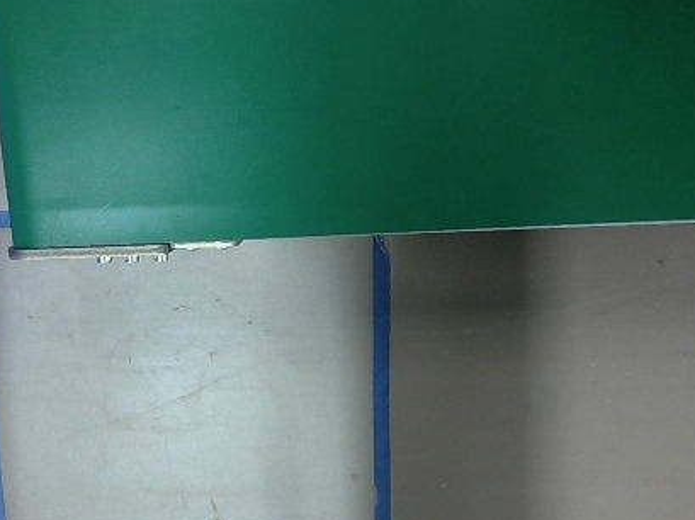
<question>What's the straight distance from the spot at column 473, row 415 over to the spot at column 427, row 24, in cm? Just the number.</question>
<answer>22.9</answer>
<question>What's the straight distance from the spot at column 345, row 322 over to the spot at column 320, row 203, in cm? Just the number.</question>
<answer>10.4</answer>
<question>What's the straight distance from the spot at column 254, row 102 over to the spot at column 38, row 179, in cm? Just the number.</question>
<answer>11.1</answer>
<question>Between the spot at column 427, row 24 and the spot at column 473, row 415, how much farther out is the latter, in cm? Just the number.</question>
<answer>9.9</answer>
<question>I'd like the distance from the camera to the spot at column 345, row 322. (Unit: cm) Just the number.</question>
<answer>46.4</answer>
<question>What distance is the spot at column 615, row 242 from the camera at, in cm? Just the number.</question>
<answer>46.1</answer>
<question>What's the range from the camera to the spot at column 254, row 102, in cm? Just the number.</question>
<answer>37.8</answer>
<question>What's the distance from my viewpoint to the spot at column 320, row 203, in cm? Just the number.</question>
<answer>38.4</answer>
